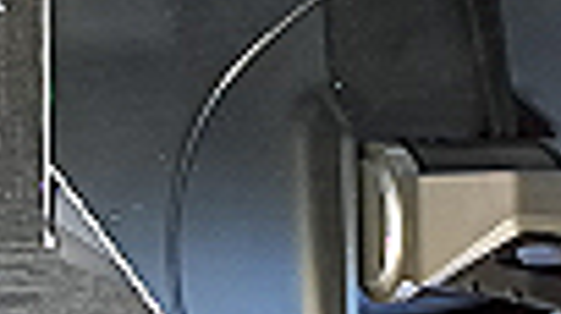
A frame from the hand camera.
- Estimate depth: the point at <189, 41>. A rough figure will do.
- ~41 cm
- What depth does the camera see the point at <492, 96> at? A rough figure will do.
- ~51 cm
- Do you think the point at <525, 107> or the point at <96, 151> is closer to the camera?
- the point at <96, 151>
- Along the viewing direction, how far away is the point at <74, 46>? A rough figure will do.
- ~39 cm
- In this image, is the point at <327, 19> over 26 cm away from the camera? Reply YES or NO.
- YES
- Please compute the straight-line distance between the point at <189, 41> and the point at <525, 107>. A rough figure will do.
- ~33 cm
